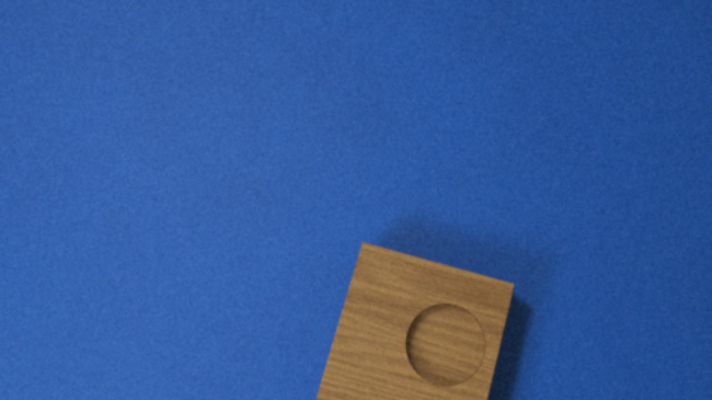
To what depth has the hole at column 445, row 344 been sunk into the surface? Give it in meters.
around 0.007 m
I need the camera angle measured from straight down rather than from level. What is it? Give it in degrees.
around 14°
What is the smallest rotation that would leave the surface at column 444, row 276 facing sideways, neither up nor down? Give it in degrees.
around 90°
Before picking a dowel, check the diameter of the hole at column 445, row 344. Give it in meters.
around 0.045 m
